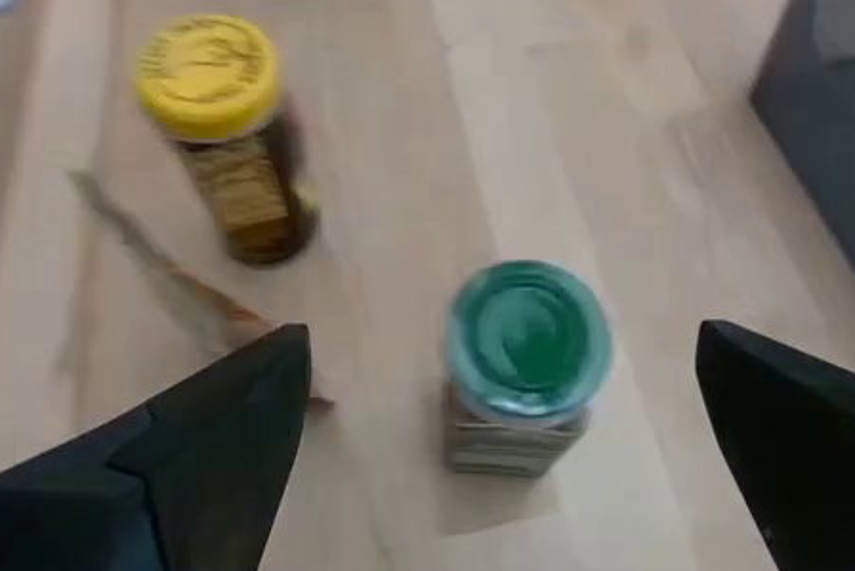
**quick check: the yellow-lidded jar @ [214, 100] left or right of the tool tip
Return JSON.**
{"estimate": "left"}

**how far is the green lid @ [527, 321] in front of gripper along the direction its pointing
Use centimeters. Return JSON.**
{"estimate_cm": 5.2}

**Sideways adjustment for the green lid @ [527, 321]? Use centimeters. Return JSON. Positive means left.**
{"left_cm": -1.2}

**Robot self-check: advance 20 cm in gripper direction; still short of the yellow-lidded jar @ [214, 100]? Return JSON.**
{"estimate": false}

